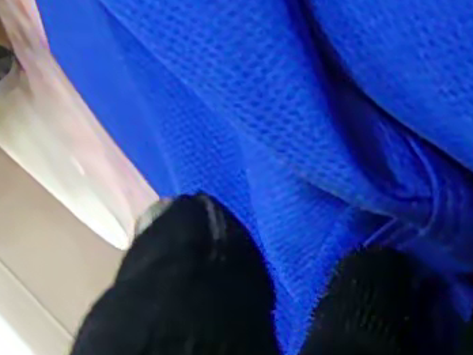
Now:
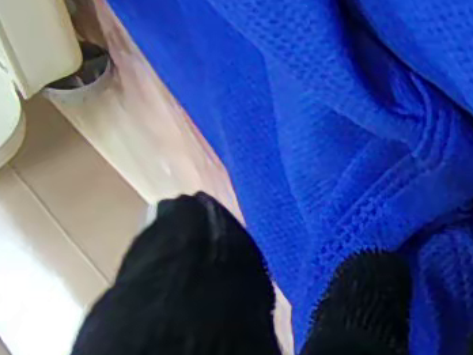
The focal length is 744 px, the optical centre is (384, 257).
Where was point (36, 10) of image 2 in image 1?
out of view
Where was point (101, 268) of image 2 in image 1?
[15, 271]
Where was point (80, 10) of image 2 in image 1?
out of view
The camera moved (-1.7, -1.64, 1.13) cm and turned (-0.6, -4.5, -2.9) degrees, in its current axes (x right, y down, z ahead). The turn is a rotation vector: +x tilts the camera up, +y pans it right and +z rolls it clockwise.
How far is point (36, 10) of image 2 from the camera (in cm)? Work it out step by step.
In image 1: out of view, so can't triangulate
Depth by eye ~ 50.0 cm
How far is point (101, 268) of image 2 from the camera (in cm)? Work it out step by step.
In image 1: (15, 271)
Lens distortion: small
With the camera's turn undone = (15, 271) rotated by (0.6, 4.5, 2.9) degrees = (85, 246)
Disparity in y = 246 - 268 = -22 px
Pixels from centre = 246 - 257 = -11 px
Depth = (focal length * move down - pixels from centre * move ahead) / disparity = (744 * (-1.64) - (-11) * 1.13) / (-22) = (-1220.16 - (-12.43)) / (-22) = -1207.73 / (-22) = 54.9 cm
